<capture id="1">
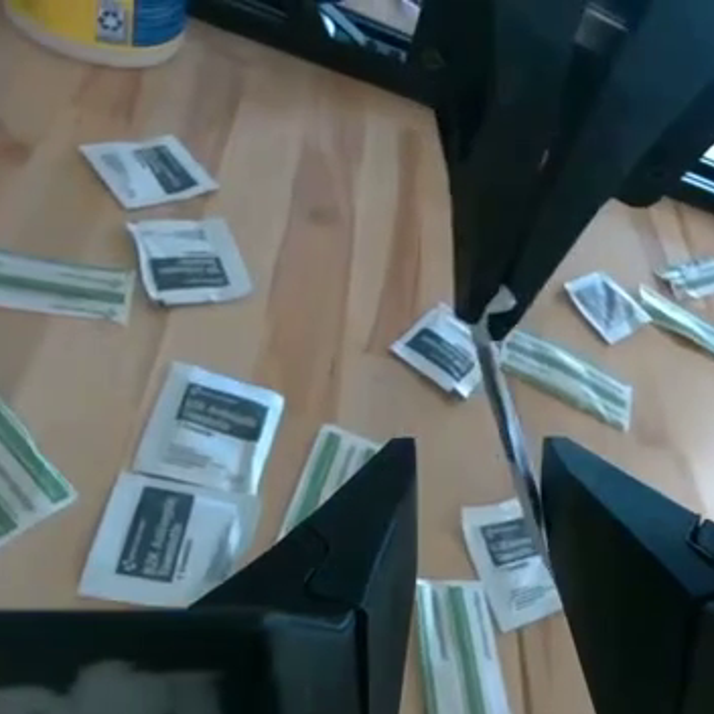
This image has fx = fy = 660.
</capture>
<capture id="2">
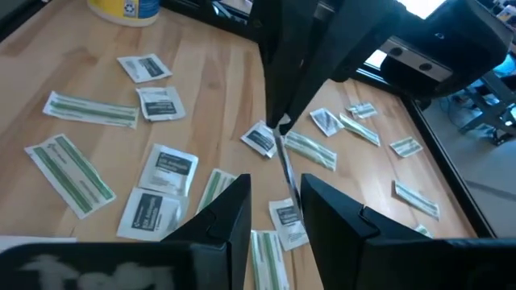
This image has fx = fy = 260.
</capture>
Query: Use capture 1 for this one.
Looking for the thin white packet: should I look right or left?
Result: Left
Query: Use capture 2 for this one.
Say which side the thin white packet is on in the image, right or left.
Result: Left
